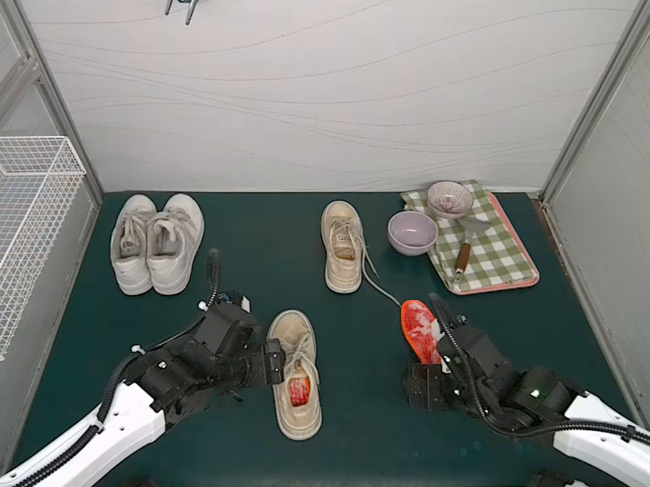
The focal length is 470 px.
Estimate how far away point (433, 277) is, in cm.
108.1
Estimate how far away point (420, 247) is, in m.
1.055
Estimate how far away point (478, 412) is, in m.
0.599
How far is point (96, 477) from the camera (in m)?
0.478
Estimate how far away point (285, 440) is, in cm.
84.7
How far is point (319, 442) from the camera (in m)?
0.855
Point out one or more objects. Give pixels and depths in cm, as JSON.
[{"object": "beige sneaker with red insole", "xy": [341, 221], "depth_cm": 107.9}, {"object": "white sneaker", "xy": [175, 234], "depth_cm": 103.7}, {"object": "white sneaker", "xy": [129, 247], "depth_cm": 104.0}, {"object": "lilac ceramic bowl", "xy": [411, 232], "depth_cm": 112.5}, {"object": "wooden handled metal spatula", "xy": [472, 228], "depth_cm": 113.6}, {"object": "green white checkered cloth", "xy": [485, 260], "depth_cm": 109.9}]
